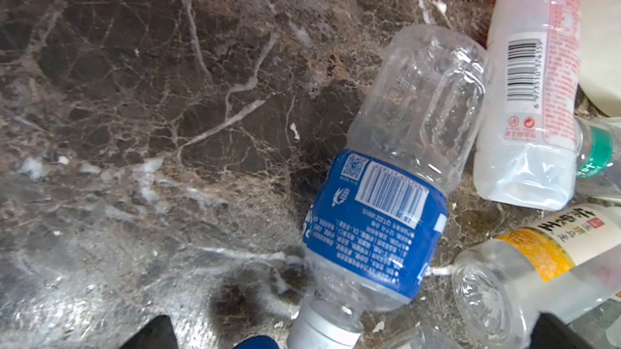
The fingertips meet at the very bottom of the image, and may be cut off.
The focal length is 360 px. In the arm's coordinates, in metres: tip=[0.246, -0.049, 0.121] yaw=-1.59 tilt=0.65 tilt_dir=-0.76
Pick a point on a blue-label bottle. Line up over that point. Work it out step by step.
Blue-label bottle: at (380, 218)
Spot straight below the gripper: (259, 230)
Offset right in the picture ≈ 0.039 m
Offset up in the picture ≈ 0.014 m
Picture right, in the arm's axes = (cos(yaw), sin(yaw)) = (cos(-1.59), sin(-1.59)) = (-0.019, -1.000)
Picture up, in the arm's axes = (-sin(yaw), cos(yaw)) = (1.000, -0.019)
Move = offset right × picture right + offset up × picture up = 0.039 × (-0.019, -1.000) + 0.014 × (1.000, -0.019) = (0.013, -0.039) m
Target = tip + move = (0.246, -0.049) + (0.013, -0.039) = (0.259, -0.088) m
Length of the move = √(0.013² + (-0.039)²) = 0.041 m
Lined up before moving (within 0.02 m)? 0.041 ≥ 0.02, so no
